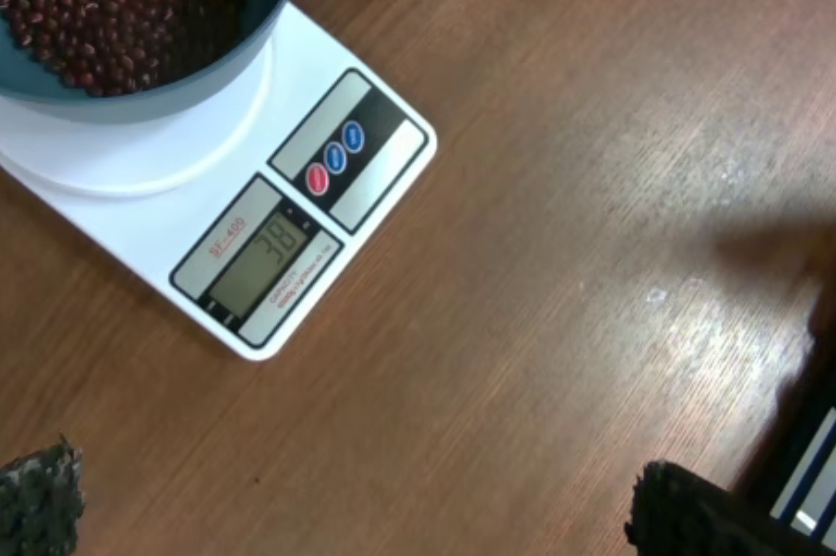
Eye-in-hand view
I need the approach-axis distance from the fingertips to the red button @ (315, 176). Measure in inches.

8.6 inches

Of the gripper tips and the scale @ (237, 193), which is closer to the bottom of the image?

the gripper tips

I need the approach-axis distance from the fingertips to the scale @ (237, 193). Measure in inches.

8.2 inches

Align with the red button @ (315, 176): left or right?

left

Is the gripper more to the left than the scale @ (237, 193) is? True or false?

false

